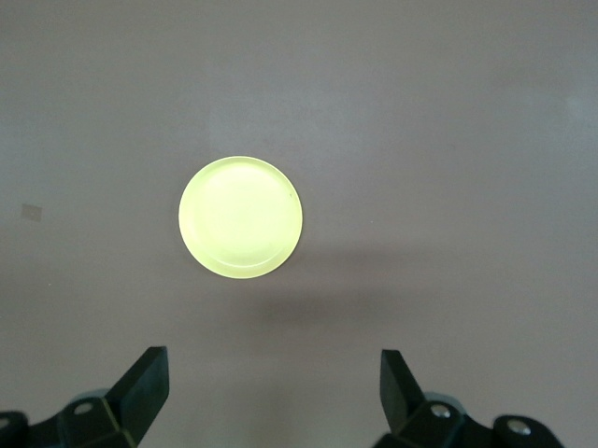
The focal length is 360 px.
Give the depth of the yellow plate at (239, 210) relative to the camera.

556 mm.

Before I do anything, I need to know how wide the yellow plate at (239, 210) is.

187 mm.

